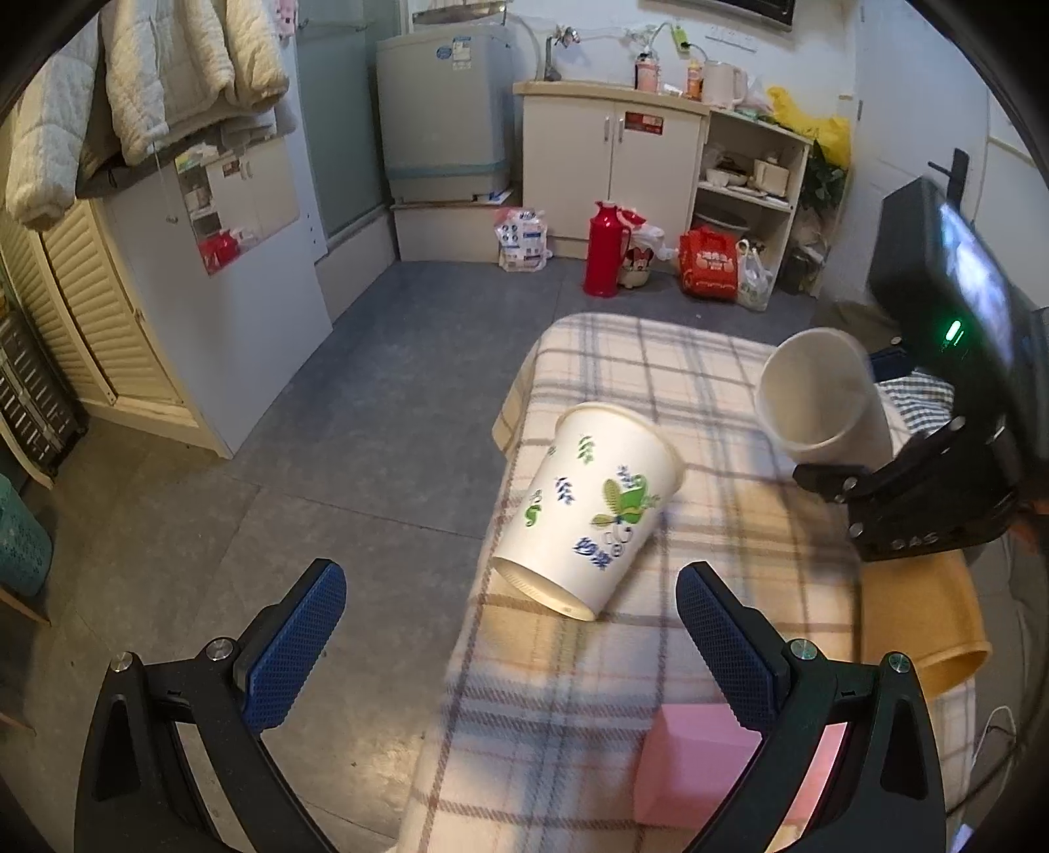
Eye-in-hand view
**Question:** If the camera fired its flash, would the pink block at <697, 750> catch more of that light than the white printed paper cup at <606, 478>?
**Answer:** yes

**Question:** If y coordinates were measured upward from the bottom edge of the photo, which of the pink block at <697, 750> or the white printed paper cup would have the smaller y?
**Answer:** the pink block

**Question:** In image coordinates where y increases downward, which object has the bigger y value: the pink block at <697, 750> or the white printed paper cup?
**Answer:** the pink block

